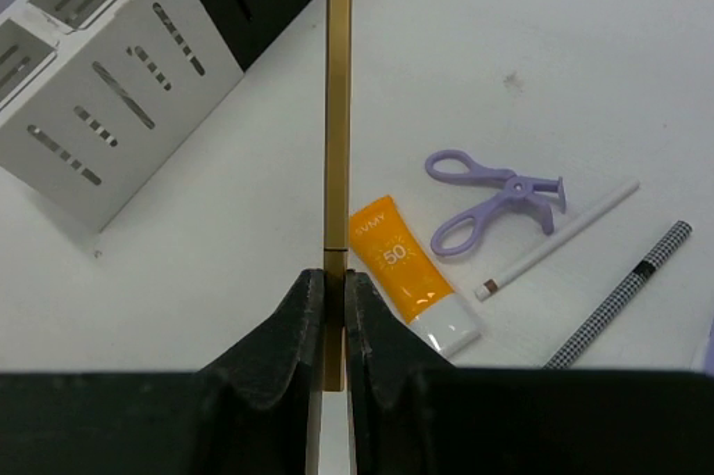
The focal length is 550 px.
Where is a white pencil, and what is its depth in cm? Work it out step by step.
Position in the image: (606, 204)
Opposite edges: (477, 297), (638, 181)
Size in the image = sqrt((638 - 477)^2 + (297 - 181)^2) = 198 px
Physical size ≈ 12.7 cm
Distance = focal length * physical size / size in the image = 550 * 12.7 / 198 = 35.3 cm
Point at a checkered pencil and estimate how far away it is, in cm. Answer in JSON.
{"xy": [578, 343], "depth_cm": 30.7}
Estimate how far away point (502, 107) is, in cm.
40.3
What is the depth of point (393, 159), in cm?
40.8
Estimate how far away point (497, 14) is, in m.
0.446
